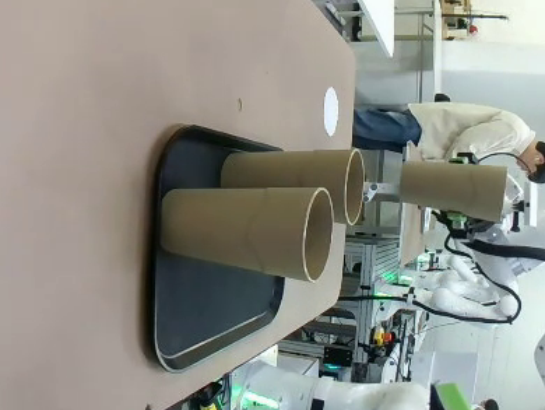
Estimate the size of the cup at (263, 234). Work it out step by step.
True size: about 16.8 cm
Opposite edges: (161, 234), (331, 234)
Apparent size = 331 - 161 = 170 px
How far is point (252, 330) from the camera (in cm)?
69.0
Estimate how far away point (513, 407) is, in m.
4.038
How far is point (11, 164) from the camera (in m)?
0.314
